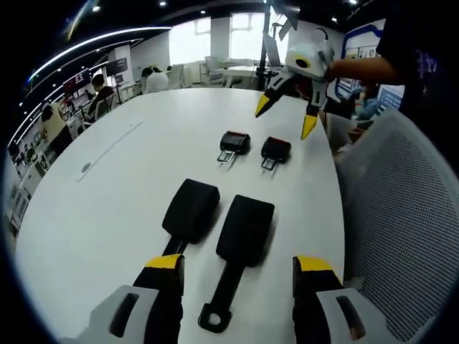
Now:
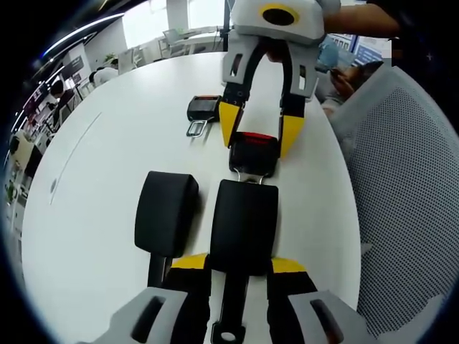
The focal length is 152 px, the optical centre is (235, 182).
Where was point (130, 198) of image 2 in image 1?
[163, 196]
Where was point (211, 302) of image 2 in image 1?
[208, 285]
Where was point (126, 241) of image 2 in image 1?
[153, 224]
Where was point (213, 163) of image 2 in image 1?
[233, 183]
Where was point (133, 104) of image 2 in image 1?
[174, 123]
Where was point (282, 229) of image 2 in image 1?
[276, 240]
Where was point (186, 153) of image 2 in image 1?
[214, 173]
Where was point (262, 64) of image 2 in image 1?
[288, 105]
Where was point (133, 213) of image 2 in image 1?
[163, 207]
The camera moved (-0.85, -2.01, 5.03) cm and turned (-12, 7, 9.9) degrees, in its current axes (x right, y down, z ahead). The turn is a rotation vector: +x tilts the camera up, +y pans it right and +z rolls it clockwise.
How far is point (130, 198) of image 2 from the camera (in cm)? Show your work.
In image 1: (163, 196)
Lens distortion: too large to triangulate
Estimated depth ≈ 14.8 cm
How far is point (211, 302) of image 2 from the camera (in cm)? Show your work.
In image 1: (208, 285)
Lens distortion: too large to triangulate
Estimated depth ≈ 10.3 cm
